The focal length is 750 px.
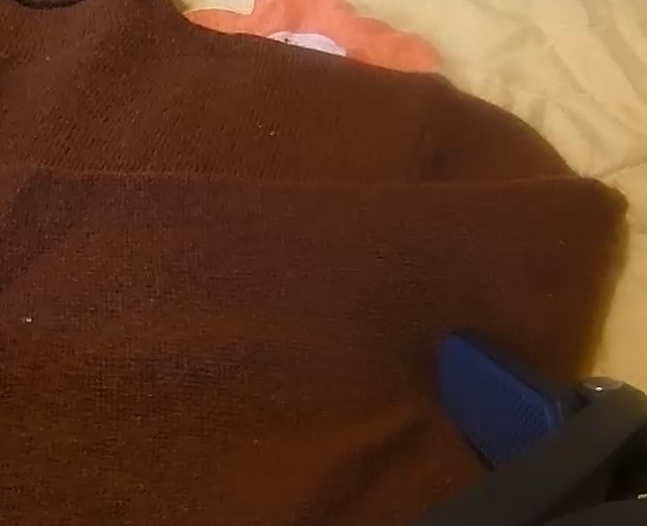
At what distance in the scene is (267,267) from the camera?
159 millimetres

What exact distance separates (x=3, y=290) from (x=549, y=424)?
110 mm

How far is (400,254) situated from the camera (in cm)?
16.4

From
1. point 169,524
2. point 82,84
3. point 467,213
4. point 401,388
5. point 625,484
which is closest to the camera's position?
point 625,484

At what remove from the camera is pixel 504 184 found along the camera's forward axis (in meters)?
0.181

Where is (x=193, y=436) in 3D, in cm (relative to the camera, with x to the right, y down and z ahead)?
(-2.2, 3.1, 12.9)

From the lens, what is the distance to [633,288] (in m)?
0.174

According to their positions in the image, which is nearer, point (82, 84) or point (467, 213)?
point (467, 213)

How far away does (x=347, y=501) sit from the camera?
12.4cm

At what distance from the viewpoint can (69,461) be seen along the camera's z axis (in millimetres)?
122

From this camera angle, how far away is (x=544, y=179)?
183mm

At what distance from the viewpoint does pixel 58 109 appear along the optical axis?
20.0cm

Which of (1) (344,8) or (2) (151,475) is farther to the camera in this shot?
(1) (344,8)

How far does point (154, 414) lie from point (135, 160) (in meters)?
0.079

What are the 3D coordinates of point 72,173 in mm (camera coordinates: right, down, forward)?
(-61, -21, 175)

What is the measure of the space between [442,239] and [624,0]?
0.610 ft

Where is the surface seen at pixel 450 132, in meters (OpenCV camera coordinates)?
(0.035, -0.034, 0.200)

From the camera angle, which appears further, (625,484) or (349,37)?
(349,37)

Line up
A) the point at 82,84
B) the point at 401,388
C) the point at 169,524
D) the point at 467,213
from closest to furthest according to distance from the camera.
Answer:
the point at 169,524, the point at 401,388, the point at 467,213, the point at 82,84

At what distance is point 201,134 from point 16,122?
53 mm

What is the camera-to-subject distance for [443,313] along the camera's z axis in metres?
0.154

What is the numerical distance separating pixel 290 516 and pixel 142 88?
0.137 meters

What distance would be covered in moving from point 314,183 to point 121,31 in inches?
3.79
